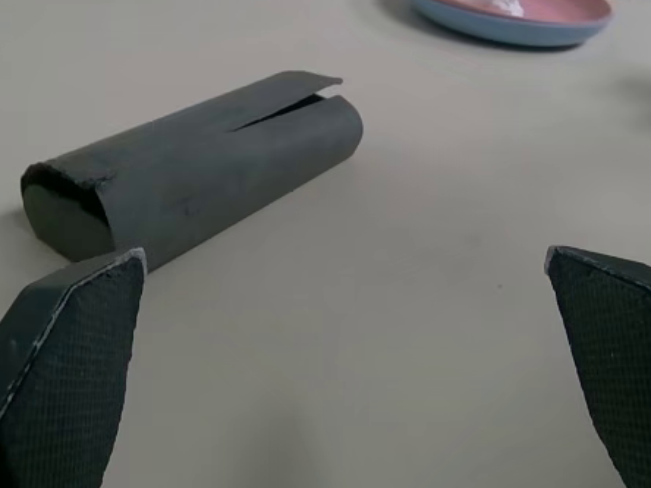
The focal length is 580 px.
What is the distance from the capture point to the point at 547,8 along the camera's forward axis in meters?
0.57

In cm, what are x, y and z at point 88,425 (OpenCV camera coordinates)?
(-3.1, 2.3, 7.3)

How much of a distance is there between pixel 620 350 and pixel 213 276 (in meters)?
0.15

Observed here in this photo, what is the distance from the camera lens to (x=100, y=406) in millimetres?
78

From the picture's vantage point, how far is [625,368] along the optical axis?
8.0 cm

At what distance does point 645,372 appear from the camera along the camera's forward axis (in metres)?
0.08

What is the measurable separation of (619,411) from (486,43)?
1.484 ft

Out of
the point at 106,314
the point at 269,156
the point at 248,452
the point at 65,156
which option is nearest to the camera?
the point at 106,314

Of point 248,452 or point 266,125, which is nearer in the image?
point 248,452

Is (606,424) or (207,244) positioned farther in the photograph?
(207,244)

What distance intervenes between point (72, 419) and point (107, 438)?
0.036 ft

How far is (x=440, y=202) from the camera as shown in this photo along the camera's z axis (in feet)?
0.88

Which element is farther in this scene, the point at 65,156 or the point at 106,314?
the point at 65,156

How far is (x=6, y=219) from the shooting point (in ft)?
0.71

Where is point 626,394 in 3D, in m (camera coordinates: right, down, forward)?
(0.040, 0.020, 0.080)

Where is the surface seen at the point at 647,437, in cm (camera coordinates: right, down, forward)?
(4.1, 2.4, 7.6)

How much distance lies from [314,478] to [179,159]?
4.92 inches

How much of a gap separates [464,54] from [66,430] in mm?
440

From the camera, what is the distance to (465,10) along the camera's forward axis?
473 millimetres

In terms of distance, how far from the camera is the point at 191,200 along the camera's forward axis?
21.9cm

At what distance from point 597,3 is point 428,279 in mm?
460

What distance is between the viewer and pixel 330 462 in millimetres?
155

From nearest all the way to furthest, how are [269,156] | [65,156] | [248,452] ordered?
[248,452]
[65,156]
[269,156]
